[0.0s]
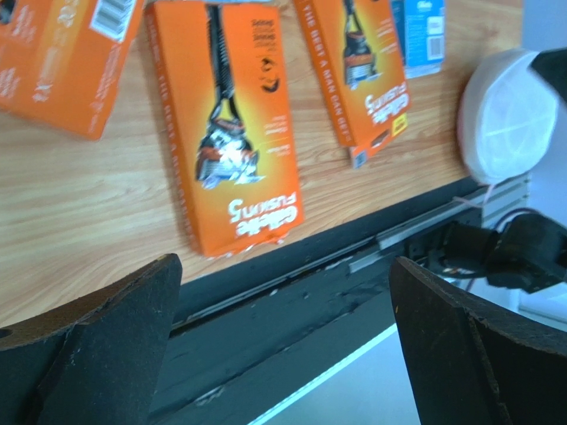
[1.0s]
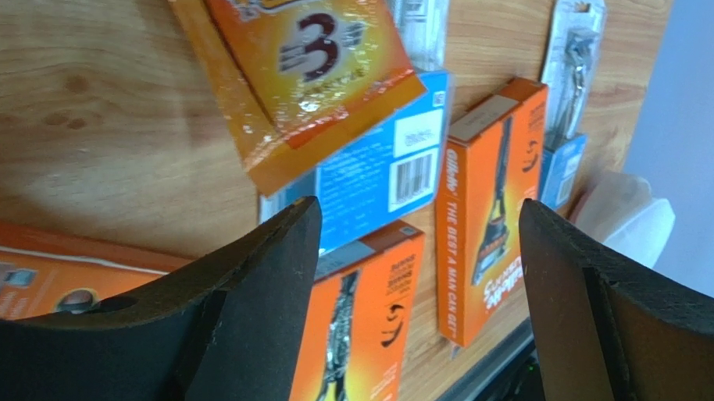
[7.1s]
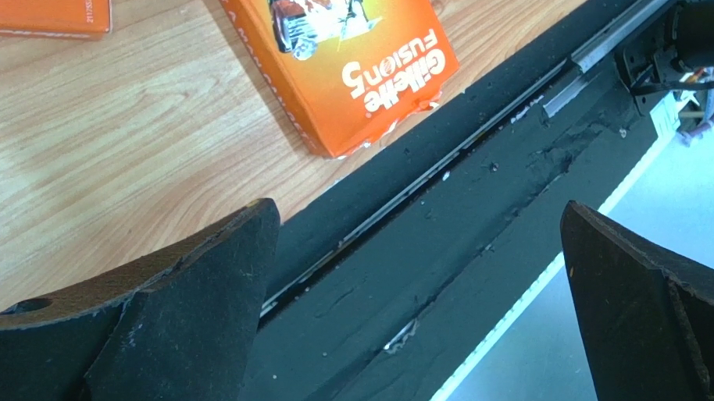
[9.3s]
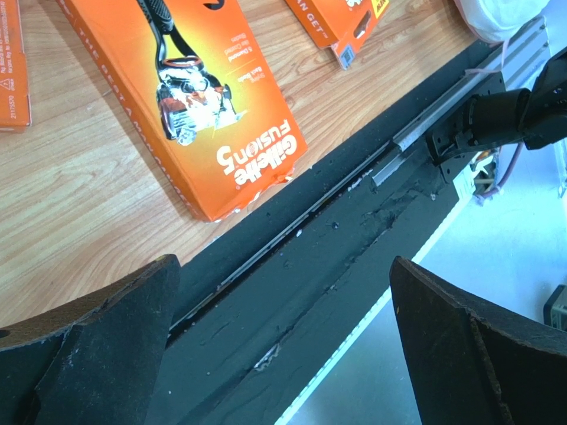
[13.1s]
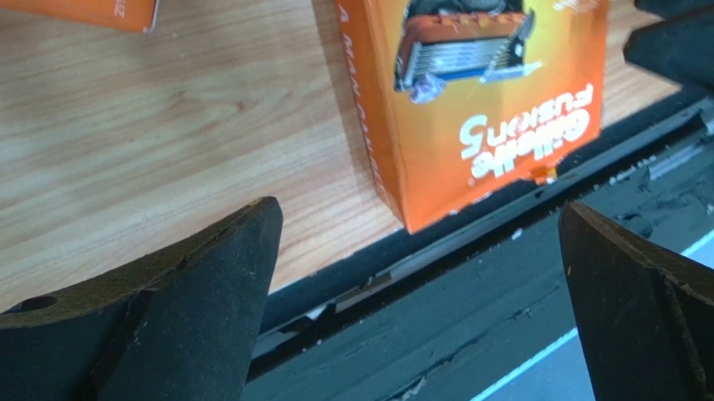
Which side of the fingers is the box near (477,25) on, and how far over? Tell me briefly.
Maybe 0.018 m to the right.
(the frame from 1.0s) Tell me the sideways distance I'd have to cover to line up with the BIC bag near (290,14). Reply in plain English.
Roughly 0.039 m to the left for the BIC bag near (290,14).
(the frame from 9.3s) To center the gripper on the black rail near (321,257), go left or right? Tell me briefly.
Going by the photo, right.
